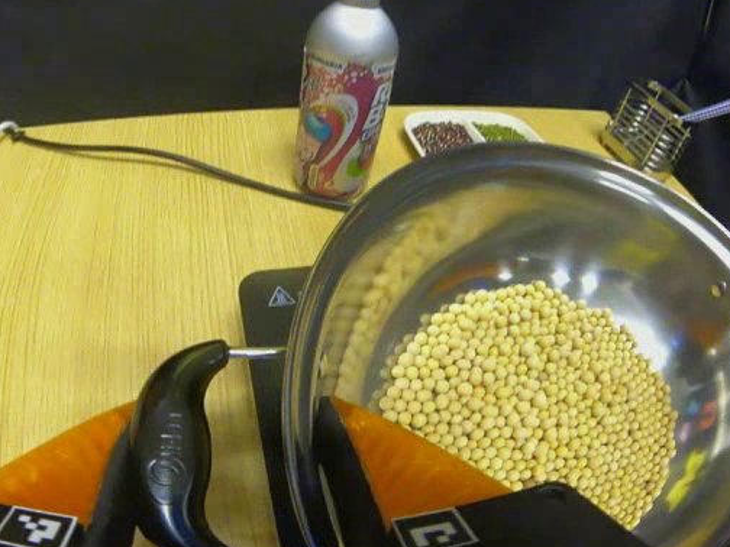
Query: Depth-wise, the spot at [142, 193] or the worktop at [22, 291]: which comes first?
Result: Should be the worktop at [22, 291].
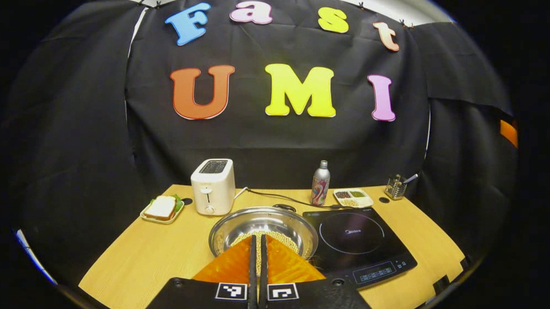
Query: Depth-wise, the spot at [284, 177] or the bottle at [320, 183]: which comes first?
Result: Should be the bottle at [320, 183].
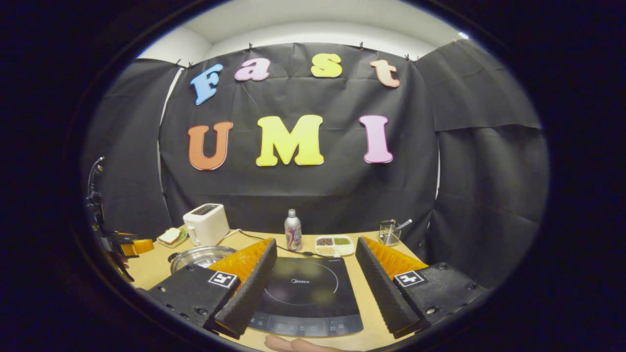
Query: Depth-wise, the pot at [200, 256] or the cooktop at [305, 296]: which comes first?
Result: Should be the cooktop.
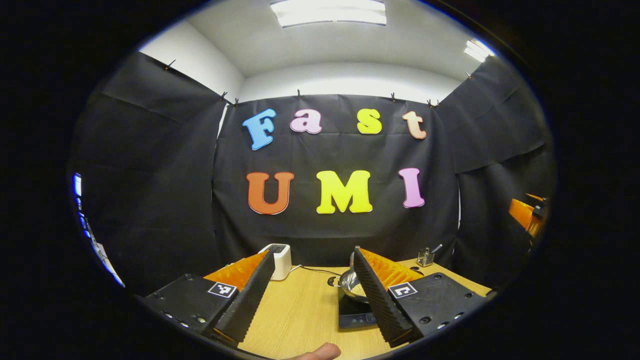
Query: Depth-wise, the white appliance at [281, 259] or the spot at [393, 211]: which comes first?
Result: Should be the white appliance at [281, 259].
